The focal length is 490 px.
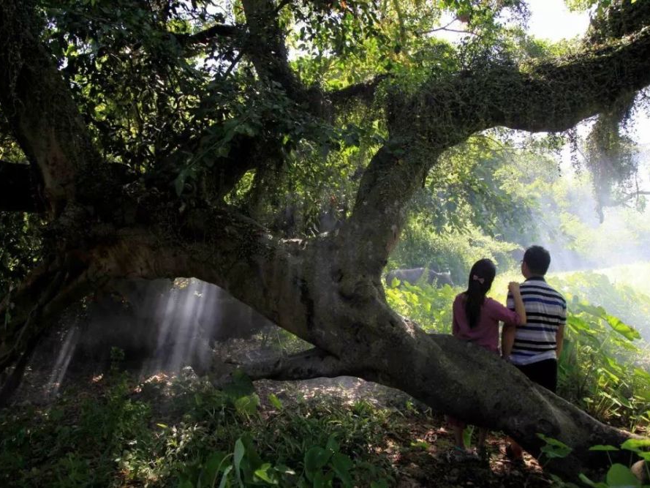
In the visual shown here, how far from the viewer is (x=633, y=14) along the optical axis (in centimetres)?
457

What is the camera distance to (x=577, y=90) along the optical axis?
14.3 ft

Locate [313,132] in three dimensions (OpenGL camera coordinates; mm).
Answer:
(-91, 874, -3812)

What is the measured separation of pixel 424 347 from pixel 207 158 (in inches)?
79.0

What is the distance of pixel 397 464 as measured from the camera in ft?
11.8

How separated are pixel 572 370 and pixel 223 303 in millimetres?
6224

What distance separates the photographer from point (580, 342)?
505 centimetres

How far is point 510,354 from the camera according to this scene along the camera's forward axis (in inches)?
143

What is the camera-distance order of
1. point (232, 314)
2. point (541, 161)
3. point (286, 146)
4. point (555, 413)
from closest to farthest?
point (555, 413) < point (286, 146) < point (541, 161) < point (232, 314)

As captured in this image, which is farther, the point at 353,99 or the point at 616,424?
the point at 353,99

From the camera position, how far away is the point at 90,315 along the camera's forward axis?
8040mm

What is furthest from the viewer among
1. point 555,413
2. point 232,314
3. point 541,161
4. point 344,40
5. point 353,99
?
point 232,314

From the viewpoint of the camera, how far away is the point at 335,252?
3725 mm

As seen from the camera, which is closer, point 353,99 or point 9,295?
point 9,295

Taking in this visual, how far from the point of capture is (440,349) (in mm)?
3443

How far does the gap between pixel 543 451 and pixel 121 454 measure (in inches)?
124

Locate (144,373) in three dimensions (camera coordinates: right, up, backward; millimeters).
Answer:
(-2800, -2006, -7560)

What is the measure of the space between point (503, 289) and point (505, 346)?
359 inches

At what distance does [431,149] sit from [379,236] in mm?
1069

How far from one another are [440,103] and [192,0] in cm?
257

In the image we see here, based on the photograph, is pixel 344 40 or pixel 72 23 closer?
pixel 72 23

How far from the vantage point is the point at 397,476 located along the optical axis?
3346 mm

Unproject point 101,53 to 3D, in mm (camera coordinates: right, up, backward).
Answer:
(-1958, 1671, -4266)
